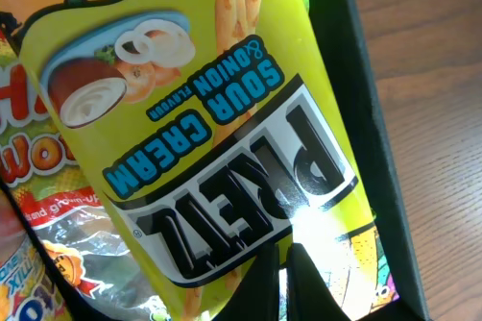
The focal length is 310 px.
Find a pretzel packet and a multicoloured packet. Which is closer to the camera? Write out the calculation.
Pretzel packet: at (170, 60), depth ≈ 8.1 cm
Multicoloured packet: at (58, 201), depth ≈ 10.1 cm
Comparison: 8.1 < 10.1
Answer: pretzel packet
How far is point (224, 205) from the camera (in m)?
0.090
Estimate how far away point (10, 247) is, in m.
0.099
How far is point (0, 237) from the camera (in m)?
0.097
